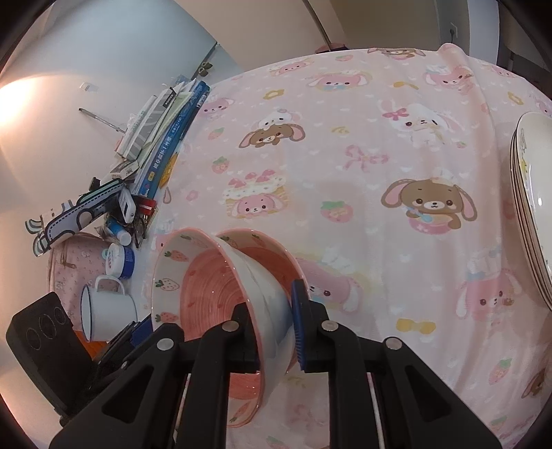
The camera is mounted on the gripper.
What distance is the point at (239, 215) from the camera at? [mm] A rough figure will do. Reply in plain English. Seen from the camera, the point at (239, 215) lies at a depth of 243 mm.
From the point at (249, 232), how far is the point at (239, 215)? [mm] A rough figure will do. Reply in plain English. The point at (249, 232) and the point at (239, 215) are 98 mm apart.
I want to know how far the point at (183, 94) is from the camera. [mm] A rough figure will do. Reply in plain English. The point at (183, 94) has a depth from the camera of 363 mm.
